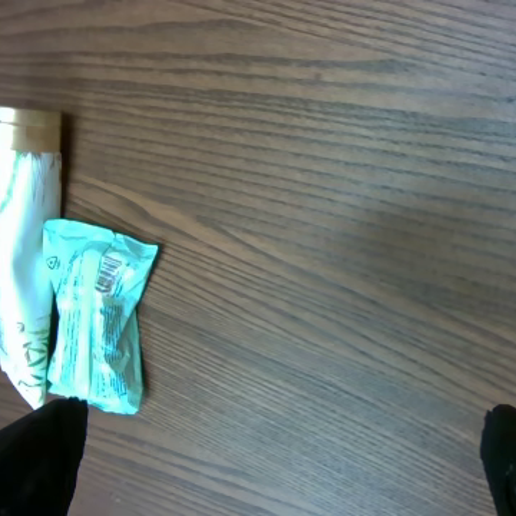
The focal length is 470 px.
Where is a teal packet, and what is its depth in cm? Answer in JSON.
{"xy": [98, 260], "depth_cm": 30.0}
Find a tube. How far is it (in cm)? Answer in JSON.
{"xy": [19, 158], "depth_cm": 28.4}
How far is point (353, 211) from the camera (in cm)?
26.8
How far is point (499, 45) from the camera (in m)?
0.230
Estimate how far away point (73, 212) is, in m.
0.330
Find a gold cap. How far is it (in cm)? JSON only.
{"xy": [22, 129], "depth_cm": 28.2}
